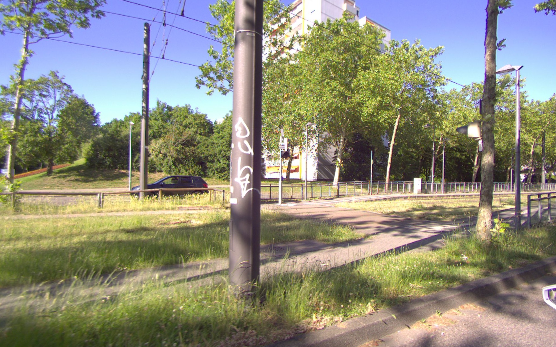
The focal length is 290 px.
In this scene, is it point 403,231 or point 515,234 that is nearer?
point 515,234

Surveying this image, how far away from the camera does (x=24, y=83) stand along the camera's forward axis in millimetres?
11061

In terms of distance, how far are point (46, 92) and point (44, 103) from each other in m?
4.26

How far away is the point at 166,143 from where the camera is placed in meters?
38.0

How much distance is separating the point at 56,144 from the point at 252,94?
35545mm

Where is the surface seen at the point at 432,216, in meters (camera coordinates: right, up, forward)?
(5.57, -1.43, 10.45)

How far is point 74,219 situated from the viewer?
8.41 m

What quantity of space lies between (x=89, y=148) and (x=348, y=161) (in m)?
40.5

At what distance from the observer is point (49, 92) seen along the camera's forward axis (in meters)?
33.9

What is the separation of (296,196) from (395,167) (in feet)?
143

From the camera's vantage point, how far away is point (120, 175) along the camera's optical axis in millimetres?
33716

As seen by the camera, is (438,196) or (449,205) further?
(438,196)

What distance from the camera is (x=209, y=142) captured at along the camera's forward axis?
3926cm

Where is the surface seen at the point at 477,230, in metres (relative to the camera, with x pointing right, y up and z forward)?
(3.75, -1.01, 5.42)

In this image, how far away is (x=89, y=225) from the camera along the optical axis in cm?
731

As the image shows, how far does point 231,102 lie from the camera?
9.59 feet

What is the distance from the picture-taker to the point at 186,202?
548 inches

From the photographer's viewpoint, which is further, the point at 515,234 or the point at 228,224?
the point at 228,224

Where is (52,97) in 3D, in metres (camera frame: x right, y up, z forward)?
(-26.50, 8.81, 33.19)

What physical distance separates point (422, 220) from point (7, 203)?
48.8ft

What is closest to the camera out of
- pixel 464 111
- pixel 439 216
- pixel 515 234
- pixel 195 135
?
pixel 515 234

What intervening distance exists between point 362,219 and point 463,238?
4.18 metres

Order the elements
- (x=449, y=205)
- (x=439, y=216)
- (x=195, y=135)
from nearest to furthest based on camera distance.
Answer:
(x=439, y=216) → (x=449, y=205) → (x=195, y=135)
